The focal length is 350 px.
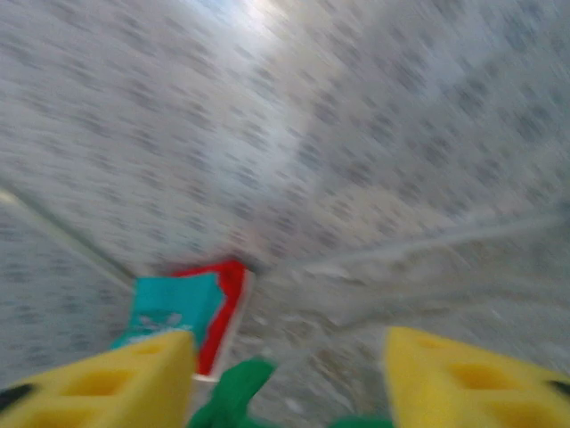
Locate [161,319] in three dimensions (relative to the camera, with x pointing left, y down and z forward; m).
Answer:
(0.263, 0.222, 0.731)

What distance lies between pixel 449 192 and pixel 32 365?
0.841m

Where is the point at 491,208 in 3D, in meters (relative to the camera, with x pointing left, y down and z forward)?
(-0.324, -0.010, 0.546)

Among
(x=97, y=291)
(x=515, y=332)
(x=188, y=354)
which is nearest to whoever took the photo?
(x=188, y=354)

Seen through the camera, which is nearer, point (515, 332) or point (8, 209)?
point (515, 332)

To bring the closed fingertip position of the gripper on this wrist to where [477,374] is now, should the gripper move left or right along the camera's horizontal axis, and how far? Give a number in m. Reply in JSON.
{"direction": "right", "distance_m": 0.039}

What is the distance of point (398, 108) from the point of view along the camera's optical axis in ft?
1.492

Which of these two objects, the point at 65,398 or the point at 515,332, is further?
the point at 515,332

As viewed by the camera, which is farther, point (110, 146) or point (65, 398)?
point (110, 146)

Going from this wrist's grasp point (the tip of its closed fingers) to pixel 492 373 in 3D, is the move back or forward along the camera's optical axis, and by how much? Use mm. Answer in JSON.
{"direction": "back", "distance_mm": 23}

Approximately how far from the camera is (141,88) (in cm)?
50.1

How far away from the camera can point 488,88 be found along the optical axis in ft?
1.368

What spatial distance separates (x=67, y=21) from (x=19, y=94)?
182mm

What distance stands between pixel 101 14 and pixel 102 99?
0.129 meters

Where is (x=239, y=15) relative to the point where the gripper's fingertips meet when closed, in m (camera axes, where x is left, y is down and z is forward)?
(0.056, -0.269, 0.313)

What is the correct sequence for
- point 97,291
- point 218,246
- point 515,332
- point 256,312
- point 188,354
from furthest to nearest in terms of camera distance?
point 97,291 > point 218,246 > point 256,312 > point 515,332 > point 188,354

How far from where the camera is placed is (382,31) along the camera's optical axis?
0.392 metres

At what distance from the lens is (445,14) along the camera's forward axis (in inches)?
14.56

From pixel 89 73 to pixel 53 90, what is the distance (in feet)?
0.263

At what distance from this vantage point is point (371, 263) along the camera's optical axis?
0.626 m

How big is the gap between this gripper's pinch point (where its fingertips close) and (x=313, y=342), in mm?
521

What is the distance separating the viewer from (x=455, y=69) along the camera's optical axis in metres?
0.407

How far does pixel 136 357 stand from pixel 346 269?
59.3 cm

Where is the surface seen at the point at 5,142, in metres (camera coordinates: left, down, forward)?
(0.513, -0.132, 0.629)

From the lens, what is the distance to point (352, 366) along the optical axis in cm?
51.9

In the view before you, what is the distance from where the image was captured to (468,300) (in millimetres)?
495

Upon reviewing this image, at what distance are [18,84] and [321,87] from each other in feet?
1.528
